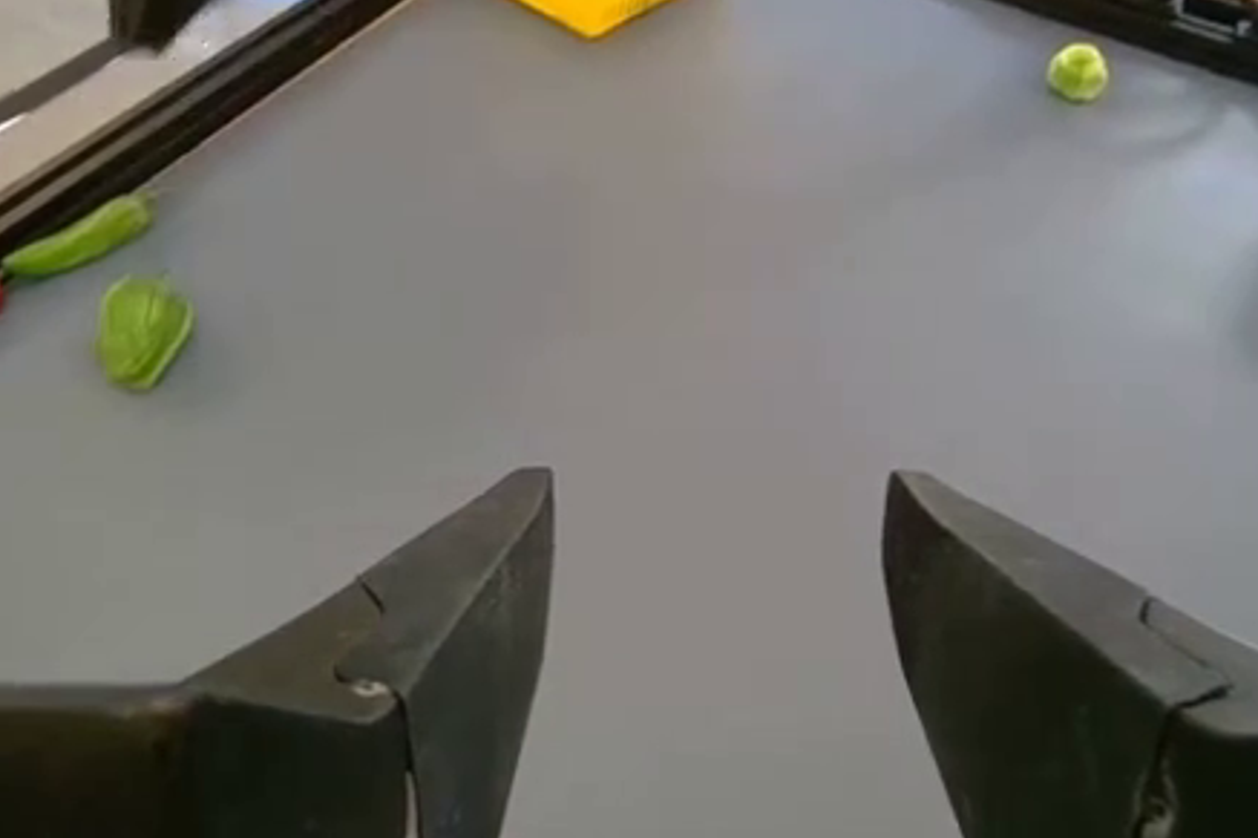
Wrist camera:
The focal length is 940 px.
[request] Please work out how wide the green vegetable at <142, 332> is.
[a] 2.9 centimeters [b] 5.7 centimeters [c] 1.5 centimeters
[reply] a
